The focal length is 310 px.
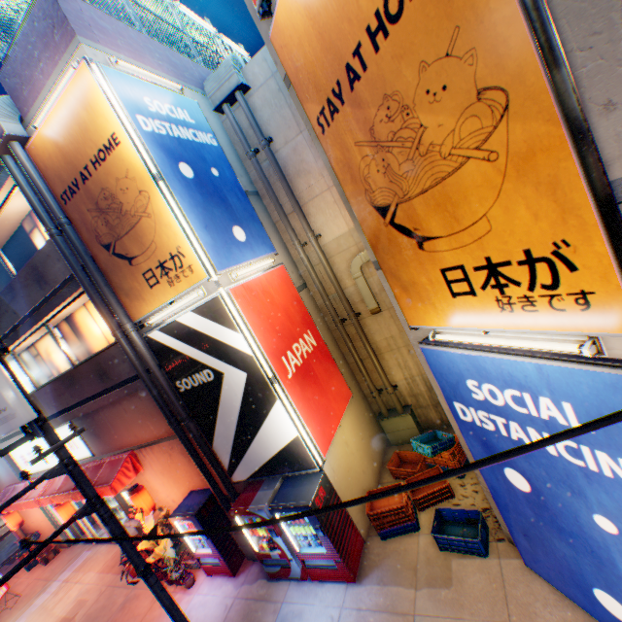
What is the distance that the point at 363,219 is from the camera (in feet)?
14.0

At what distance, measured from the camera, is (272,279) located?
25.9 feet

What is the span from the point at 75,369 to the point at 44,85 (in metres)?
7.13

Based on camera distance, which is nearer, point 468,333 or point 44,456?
point 468,333

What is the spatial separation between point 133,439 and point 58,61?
31.8 ft

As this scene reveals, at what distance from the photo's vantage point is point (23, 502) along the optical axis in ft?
38.2

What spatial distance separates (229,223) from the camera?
726cm

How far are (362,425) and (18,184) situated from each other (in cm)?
1034

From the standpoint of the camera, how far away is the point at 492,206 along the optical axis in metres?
2.62

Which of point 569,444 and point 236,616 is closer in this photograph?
point 569,444

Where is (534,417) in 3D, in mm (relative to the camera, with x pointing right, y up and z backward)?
(2437, -1163, -3398)

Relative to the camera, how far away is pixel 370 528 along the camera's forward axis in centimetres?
748

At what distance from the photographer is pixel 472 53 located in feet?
7.16

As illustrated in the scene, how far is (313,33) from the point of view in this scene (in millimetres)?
3354

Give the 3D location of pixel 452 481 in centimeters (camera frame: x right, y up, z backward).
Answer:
(344, -415, -757)

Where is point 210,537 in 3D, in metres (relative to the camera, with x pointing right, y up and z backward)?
(-2.56, -5.78, -7.92)

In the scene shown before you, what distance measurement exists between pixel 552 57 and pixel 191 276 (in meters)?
5.86

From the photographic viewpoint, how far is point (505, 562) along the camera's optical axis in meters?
5.52

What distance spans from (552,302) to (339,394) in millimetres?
6575

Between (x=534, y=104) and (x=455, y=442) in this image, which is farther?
(x=455, y=442)

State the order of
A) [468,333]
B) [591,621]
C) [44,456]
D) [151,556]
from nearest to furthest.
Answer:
[468,333], [591,621], [44,456], [151,556]

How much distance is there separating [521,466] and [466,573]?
3.24 m

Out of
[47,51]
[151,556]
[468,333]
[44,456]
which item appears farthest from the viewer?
[151,556]
